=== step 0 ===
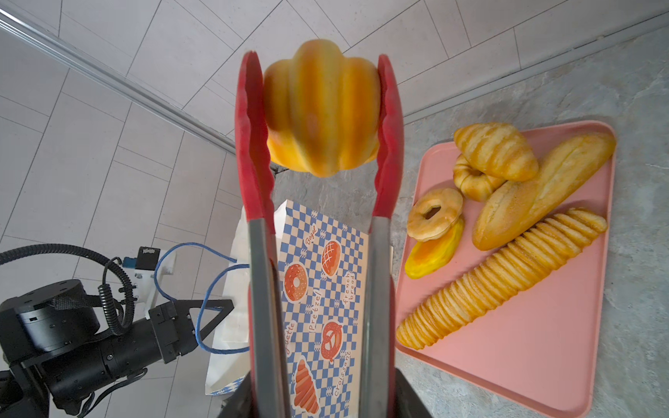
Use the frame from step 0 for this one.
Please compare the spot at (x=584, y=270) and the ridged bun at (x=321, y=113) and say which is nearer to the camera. the ridged bun at (x=321, y=113)
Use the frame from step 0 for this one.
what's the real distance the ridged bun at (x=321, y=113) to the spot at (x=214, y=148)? approximately 814 mm
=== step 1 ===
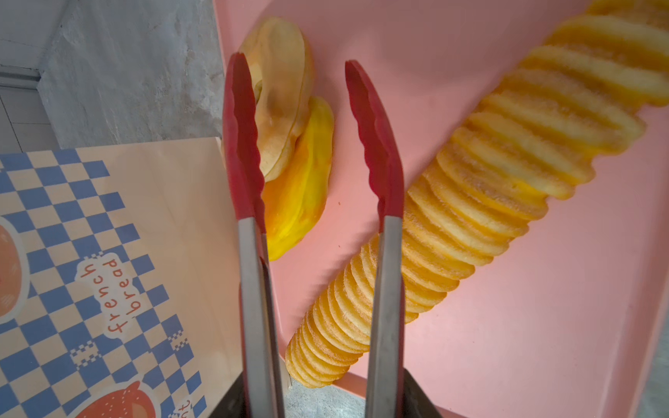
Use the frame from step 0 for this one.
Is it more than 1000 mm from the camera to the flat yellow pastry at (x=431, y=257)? no
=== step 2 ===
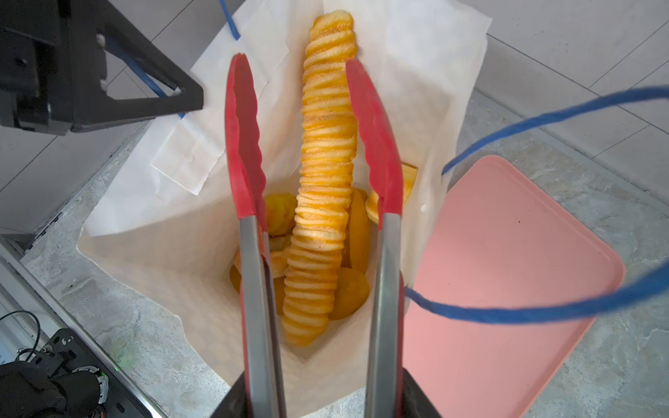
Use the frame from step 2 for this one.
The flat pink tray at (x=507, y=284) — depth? approximately 403 mm
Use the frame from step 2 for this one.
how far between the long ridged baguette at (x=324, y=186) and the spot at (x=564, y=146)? approximately 471 mm
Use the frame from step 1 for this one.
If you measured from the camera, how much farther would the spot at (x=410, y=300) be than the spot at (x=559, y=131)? approximately 54 mm
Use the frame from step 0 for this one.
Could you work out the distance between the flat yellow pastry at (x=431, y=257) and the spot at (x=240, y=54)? approximately 520 mm
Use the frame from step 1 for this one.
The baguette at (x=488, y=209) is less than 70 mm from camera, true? no
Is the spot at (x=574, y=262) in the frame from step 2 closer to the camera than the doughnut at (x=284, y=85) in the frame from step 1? no
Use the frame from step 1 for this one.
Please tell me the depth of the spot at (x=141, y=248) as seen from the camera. approximately 192 mm
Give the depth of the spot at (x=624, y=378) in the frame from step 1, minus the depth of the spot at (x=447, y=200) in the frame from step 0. -308 mm
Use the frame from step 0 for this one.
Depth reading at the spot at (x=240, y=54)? approximately 544 mm
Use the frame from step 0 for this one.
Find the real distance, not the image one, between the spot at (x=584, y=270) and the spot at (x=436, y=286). approximately 193 mm
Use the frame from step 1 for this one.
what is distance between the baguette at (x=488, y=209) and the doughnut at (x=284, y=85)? approximately 127 mm
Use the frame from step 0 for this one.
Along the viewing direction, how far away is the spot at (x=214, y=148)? approximately 818 mm
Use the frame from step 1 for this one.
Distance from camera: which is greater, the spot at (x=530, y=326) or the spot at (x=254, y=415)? the spot at (x=530, y=326)
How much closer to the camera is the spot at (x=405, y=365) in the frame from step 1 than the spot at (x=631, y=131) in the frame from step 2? 209 mm
